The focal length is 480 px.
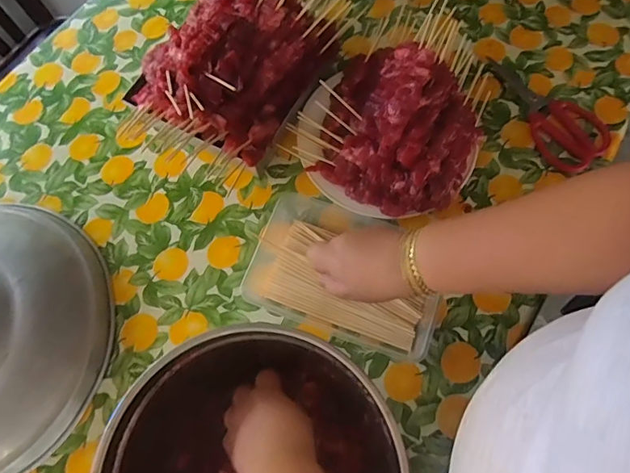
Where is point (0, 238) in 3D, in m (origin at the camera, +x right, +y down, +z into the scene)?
(-0.402, 0.002, 0.614)

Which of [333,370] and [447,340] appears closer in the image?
[333,370]

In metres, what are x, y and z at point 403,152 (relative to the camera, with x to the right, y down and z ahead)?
(0.111, -0.106, 0.591)

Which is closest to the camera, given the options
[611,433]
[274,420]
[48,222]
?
[611,433]

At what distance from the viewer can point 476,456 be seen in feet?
1.075

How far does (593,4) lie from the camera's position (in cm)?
77.0

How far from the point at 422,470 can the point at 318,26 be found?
57.7 centimetres

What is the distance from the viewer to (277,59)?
0.625 m

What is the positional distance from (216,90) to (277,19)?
0.405 feet

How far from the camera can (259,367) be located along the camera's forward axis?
1.777 feet

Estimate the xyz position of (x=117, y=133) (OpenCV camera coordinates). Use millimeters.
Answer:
(-303, -159, 724)

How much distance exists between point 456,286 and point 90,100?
2.083ft

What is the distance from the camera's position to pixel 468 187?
66.6 centimetres

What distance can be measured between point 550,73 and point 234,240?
0.548 m

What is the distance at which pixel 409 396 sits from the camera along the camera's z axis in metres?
0.582

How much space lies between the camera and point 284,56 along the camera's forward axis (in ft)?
2.052

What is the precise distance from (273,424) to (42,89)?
2.160 ft

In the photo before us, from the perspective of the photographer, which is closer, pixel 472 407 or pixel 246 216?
pixel 472 407

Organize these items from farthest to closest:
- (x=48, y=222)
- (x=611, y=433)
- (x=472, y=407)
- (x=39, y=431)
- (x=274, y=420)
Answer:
(x=48, y=222)
(x=39, y=431)
(x=274, y=420)
(x=472, y=407)
(x=611, y=433)

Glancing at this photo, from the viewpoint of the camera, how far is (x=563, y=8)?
0.764 metres

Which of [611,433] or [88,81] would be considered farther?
[88,81]

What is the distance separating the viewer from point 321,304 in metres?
0.607

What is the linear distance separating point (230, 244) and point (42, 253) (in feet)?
0.776
